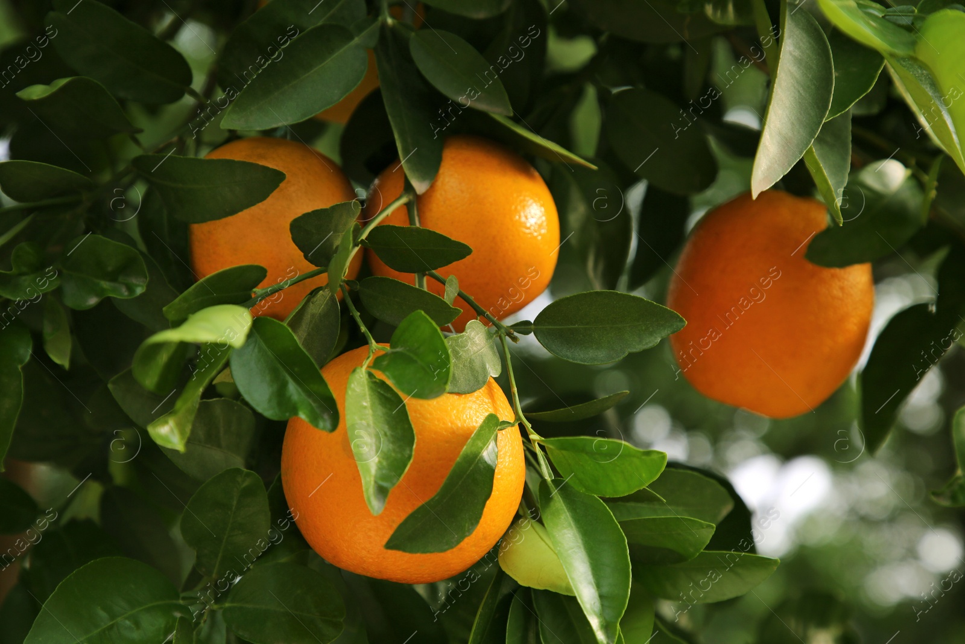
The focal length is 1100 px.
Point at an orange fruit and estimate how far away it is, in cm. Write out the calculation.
Location: (427, 472)
Endpoints: (287, 499), (523, 463)
Size in the image = √((523 − 287)² + (499 − 463)²) = 239 px
Physical size ≈ 7.6 cm
Distance from the camera = focal length × physical size / size in the image = 1100 × 7.6 / 239 = 35.0 cm
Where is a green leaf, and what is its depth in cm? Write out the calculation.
Location: (794, 98)
Endpoints: (755, 196), (813, 19)
Size in the image = √((813 − 755)² + (196 − 19)²) = 186 px
Physical size ≈ 5.8 cm
Distance from the camera = focal length × physical size / size in the image = 1100 × 5.8 / 186 = 34.3 cm
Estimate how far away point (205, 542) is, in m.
0.374
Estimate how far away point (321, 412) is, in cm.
30.6
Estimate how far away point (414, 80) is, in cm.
41.3
